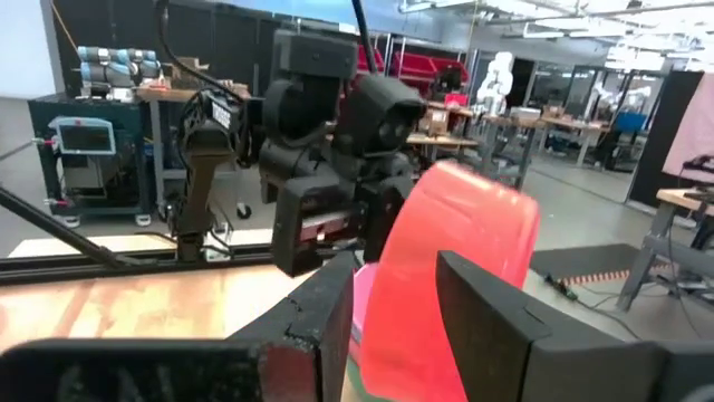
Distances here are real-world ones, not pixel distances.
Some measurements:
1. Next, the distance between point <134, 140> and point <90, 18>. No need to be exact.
7 feet
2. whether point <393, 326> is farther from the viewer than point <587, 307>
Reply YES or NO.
NO
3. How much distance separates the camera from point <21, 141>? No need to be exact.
12 feet
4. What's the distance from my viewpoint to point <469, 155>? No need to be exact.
13 feet
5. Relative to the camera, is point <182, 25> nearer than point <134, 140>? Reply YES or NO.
NO
